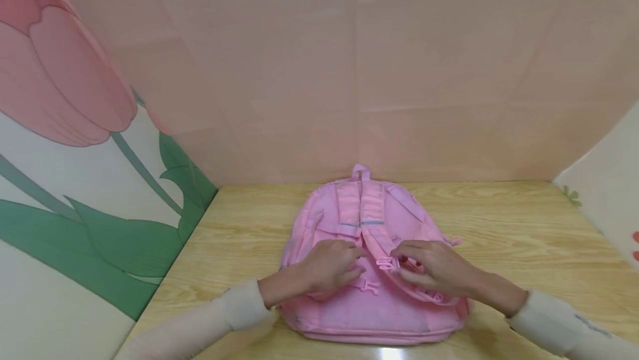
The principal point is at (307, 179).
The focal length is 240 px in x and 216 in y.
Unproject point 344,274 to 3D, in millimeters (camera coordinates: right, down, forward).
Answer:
(62, 176, 393)

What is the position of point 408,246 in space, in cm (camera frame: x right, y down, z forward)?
(17.1, 12.6, 39.8)

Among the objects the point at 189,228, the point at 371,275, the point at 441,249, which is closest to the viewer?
the point at 441,249

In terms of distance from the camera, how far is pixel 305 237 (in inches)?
22.46

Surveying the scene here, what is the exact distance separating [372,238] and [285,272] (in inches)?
8.83

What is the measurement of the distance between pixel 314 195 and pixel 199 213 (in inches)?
14.88

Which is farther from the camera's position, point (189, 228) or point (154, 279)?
point (189, 228)

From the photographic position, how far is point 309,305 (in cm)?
44.1

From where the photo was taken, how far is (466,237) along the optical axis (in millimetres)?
550

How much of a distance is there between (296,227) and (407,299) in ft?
0.964

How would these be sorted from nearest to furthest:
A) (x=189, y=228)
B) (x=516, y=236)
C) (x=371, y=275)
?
(x=371, y=275) → (x=516, y=236) → (x=189, y=228)

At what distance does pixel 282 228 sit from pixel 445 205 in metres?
0.448

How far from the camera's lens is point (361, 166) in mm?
669

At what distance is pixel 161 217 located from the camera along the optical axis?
67.27 inches

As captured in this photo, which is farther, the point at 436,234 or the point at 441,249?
the point at 436,234

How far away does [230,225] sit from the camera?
69.2 centimetres

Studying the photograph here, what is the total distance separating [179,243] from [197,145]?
313mm

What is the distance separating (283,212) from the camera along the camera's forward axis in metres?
0.705

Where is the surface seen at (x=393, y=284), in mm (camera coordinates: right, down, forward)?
(167, 225, 455)

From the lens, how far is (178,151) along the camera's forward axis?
0.675 meters

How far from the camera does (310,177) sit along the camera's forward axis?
0.758 metres

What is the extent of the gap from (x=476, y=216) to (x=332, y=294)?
42.2 cm
